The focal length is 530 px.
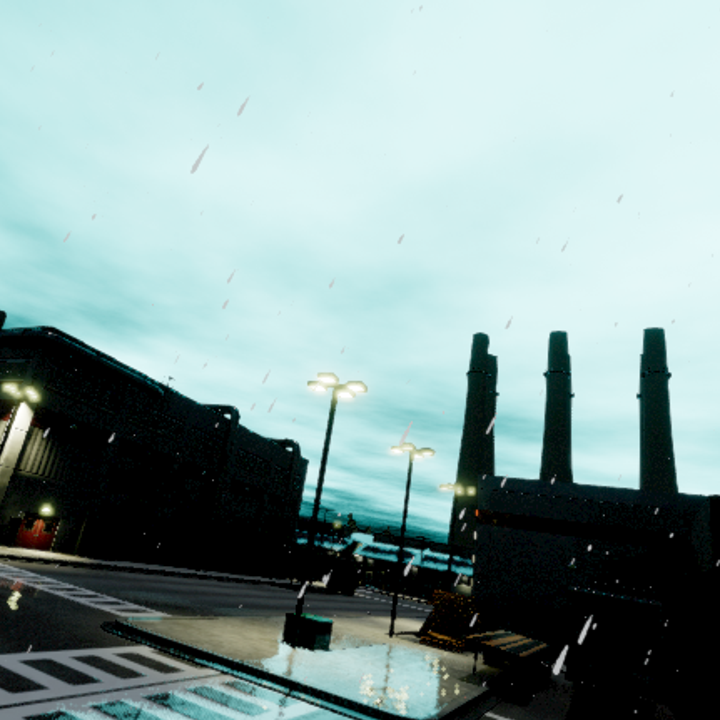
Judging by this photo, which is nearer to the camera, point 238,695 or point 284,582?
point 238,695

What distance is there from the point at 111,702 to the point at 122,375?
3371cm

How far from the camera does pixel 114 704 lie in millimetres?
9615

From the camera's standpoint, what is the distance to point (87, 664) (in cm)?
1177

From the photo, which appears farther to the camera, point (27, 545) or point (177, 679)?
point (27, 545)

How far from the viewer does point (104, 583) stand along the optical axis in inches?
1050

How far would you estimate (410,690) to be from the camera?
15614mm

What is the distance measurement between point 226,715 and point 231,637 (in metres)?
7.83

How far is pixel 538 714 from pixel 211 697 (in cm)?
1174

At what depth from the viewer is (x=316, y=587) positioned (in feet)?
204

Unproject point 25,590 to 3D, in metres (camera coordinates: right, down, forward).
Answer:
(-13.36, 9.25, 19.58)

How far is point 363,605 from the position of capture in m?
51.3

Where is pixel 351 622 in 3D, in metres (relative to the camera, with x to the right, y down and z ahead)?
(-0.70, 15.40, 31.06)

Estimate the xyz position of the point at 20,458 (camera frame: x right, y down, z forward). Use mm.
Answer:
(-23004, 6775, 33337)

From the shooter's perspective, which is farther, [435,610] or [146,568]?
[146,568]

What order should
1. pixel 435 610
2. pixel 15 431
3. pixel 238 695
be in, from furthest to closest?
1. pixel 15 431
2. pixel 435 610
3. pixel 238 695

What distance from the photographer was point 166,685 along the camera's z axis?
37.9 ft

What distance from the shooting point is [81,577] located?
2734 centimetres

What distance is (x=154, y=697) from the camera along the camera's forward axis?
34.6 feet

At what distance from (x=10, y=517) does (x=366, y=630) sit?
24.1m

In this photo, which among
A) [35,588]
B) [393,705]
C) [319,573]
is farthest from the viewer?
[319,573]

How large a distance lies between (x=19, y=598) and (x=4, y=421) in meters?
20.7

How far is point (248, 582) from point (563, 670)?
2902 centimetres
